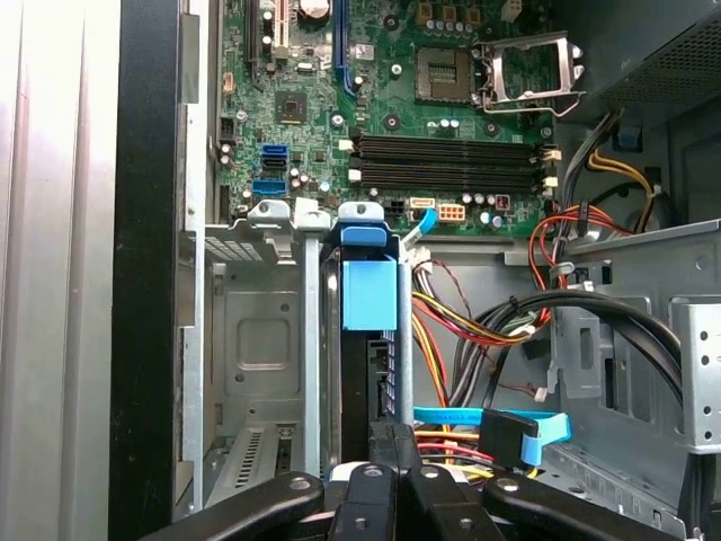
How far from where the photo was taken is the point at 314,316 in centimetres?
16.8

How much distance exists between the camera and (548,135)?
0.334 metres

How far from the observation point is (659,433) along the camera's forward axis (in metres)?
0.238

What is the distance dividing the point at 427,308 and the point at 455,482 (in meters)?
0.149

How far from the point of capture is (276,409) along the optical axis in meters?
0.310

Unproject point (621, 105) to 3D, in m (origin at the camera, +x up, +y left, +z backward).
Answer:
(0.124, -0.189, -0.320)

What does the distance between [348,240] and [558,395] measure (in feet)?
0.826

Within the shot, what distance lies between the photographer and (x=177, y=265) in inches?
5.69

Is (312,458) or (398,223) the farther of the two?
(398,223)

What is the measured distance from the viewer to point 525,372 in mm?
340

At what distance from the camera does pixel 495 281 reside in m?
0.336

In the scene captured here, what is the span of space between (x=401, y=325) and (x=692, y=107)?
1.008ft

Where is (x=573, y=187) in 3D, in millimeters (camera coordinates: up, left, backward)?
(65, -157, -326)

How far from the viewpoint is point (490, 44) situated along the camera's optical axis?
32.7 centimetres

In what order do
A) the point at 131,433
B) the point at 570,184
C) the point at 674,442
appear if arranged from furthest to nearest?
the point at 570,184, the point at 674,442, the point at 131,433

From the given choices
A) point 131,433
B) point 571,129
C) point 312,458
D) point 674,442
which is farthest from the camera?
point 571,129

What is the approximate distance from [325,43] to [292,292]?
0.179m

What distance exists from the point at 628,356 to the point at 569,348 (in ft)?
0.219

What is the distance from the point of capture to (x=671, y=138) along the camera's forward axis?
1.173 feet

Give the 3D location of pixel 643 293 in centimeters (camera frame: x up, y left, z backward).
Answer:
(-1.0, -16.0, -24.9)

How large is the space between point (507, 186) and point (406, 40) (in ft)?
0.428

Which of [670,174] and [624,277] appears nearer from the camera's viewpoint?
[624,277]

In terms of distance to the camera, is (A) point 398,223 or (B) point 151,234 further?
(A) point 398,223
